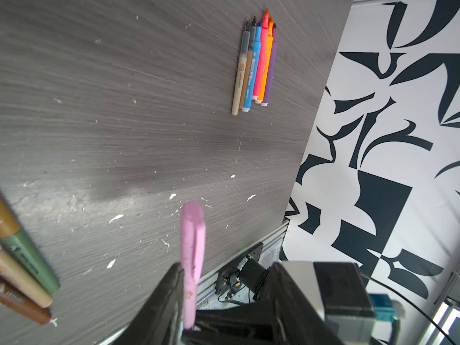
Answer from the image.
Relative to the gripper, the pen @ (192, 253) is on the left.
